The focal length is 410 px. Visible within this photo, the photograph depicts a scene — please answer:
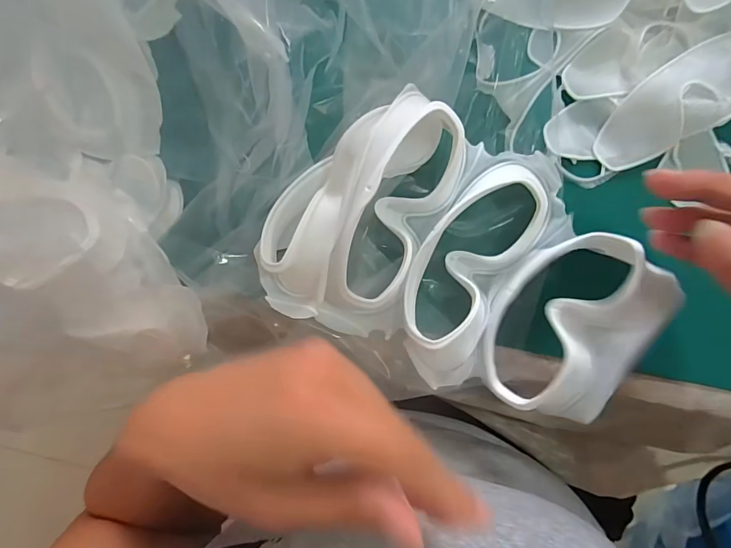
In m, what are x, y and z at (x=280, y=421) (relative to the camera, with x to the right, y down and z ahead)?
(-0.030, 0.051, 0.142)

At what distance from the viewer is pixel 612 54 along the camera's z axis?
275 millimetres

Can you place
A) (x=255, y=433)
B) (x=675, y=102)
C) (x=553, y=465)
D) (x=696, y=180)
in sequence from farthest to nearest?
1. (x=553, y=465)
2. (x=675, y=102)
3. (x=696, y=180)
4. (x=255, y=433)

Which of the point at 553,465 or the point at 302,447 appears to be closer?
the point at 302,447

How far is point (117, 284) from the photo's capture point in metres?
0.25

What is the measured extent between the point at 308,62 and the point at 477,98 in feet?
0.41

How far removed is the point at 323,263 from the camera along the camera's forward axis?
24.9cm

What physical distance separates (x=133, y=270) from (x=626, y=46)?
1.152 ft

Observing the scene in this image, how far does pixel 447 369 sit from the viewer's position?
27.8 cm

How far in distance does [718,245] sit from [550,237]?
10.8cm

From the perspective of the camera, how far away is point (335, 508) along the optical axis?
0.15 meters

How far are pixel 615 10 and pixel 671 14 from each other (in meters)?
0.04

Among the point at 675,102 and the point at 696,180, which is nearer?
the point at 696,180

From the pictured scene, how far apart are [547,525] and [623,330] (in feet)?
0.38

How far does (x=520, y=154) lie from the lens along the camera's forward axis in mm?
283

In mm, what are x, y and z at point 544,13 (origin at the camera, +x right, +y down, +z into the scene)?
(122, -178, 281)

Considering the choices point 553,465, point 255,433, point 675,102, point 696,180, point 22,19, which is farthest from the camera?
point 553,465

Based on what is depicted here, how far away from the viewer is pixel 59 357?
289 millimetres

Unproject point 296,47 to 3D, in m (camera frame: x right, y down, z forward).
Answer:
(-0.035, -0.115, 0.208)

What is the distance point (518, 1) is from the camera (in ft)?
0.91

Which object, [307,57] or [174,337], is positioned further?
[174,337]

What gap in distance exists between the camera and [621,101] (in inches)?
10.74

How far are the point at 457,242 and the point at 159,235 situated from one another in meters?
0.21
